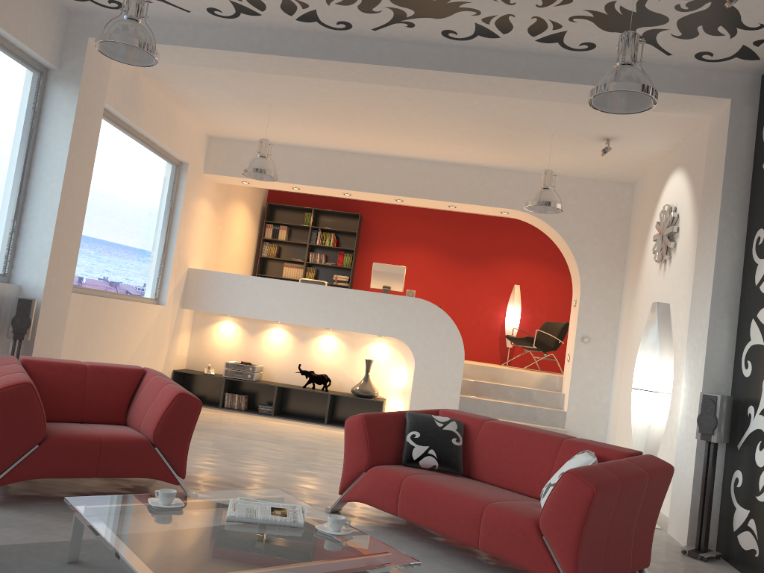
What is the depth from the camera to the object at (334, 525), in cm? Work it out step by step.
Edges: (315, 527), (353, 528)
Physical size parallel to the image plane: about 17.0 cm
Size in the image = sqrt((353 - 315)^2 + (528 - 527)^2) = 38 px
Focal length: about 660 px
Depth = focal length * physical size / size in the image = 660 * 17.0 / 38 = 295.3 cm
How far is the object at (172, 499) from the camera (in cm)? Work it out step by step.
Edges: (148, 502), (183, 502)
Physical size parallel to the image plane: about 16.0 cm
Size in the image = 183 - 148 = 35 px
Depth = focal length * physical size / size in the image = 660 * 16.0 / 35 = 301.7 cm
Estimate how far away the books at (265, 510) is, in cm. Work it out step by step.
Edges: (228, 508), (305, 515)
Physical size parallel to the image plane: about 35.9 cm
Size in the image = sqrt((305 - 228)^2 + (515 - 508)^2) = 77 px
Depth = focal length * physical size / size in the image = 660 * 35.9 / 77 = 307.7 cm
